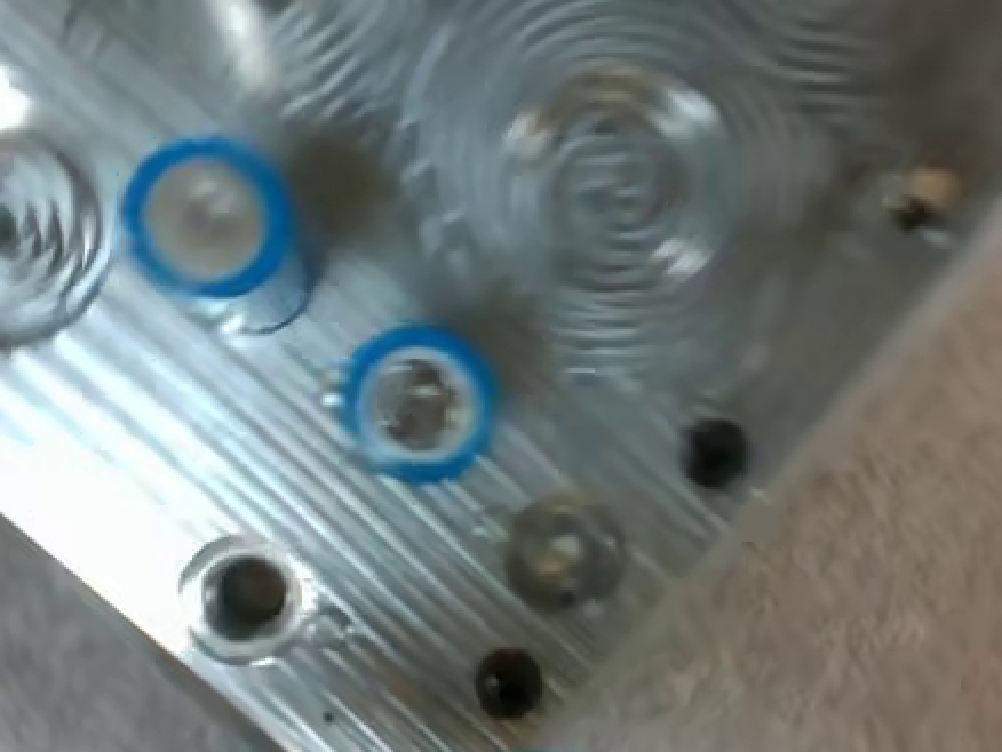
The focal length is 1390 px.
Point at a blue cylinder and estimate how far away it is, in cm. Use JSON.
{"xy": [211, 222], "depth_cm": 15.7}
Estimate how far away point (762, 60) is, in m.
0.204
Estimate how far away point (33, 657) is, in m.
0.260
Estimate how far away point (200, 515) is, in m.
0.205
